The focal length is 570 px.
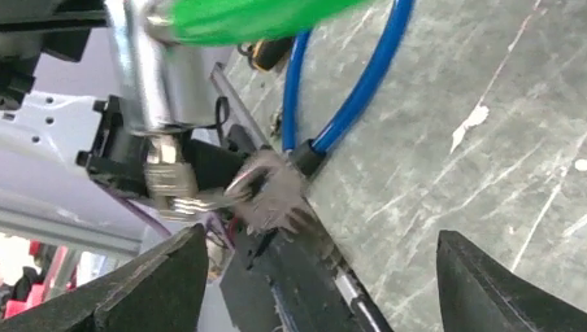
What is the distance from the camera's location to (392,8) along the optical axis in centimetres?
41.6

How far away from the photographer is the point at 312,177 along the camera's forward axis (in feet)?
1.53

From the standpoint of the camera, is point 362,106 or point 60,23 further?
point 362,106

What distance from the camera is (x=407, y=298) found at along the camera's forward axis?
0.32 metres

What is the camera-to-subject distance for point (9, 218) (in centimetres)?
79.2

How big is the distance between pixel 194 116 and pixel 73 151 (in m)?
0.36

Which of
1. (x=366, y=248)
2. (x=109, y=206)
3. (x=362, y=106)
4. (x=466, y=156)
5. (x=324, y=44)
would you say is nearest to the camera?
(x=466, y=156)

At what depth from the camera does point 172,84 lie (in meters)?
0.14

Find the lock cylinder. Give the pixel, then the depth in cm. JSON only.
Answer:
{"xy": [148, 55], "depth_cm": 14.1}

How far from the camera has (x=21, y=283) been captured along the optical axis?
170.5 centimetres

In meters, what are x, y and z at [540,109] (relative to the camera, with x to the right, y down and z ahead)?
(0.125, -0.029, 0.274)

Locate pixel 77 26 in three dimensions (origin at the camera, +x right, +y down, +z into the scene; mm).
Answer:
(-70, -45, 190)

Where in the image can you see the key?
(259, 193)

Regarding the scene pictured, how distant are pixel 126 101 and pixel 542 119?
20.6 centimetres

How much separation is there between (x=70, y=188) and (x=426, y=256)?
0.64 metres

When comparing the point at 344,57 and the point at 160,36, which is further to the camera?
the point at 344,57

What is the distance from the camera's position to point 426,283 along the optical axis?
0.31 meters

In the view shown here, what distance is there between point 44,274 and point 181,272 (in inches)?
64.52

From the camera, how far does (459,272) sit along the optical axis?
11.3 centimetres
